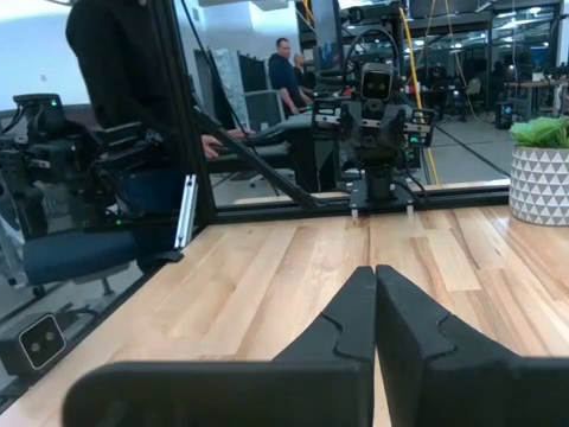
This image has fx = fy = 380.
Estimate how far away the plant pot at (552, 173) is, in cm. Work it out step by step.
Real span ≈ 12.0 cm
Edge pixels: (555, 150), (555, 224)
Apparent span = 224 - 150 = 74 px
Depth = focal length · real span / apparent span = 380 · 12.0 / 74 = 61.6 cm
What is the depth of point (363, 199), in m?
0.769
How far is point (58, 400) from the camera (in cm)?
35.2
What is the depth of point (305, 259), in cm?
59.3
